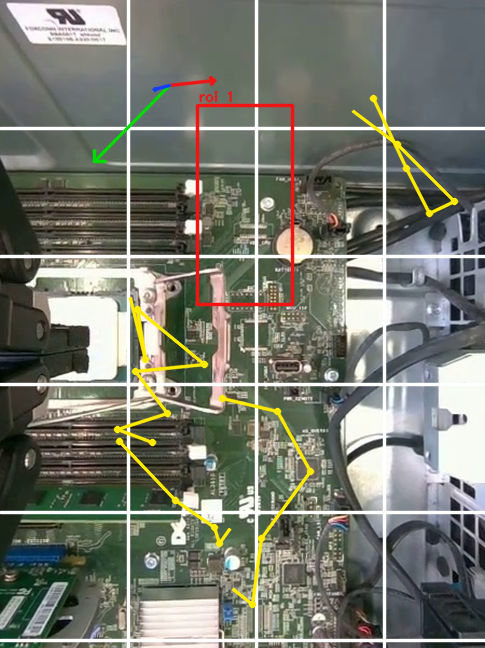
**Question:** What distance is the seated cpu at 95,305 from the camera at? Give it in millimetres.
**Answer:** around 222 mm

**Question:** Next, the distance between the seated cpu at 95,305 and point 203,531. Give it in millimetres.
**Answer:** around 135 mm

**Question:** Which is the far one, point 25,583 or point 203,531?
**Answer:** point 203,531

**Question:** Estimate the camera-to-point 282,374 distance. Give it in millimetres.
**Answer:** around 235 mm

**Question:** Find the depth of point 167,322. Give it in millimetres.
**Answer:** around 232 mm

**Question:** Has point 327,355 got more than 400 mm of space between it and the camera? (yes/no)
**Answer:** no

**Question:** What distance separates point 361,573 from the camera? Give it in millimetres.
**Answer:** around 247 mm

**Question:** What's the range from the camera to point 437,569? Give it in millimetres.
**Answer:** around 254 mm

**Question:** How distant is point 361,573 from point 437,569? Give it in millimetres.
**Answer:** around 47 mm

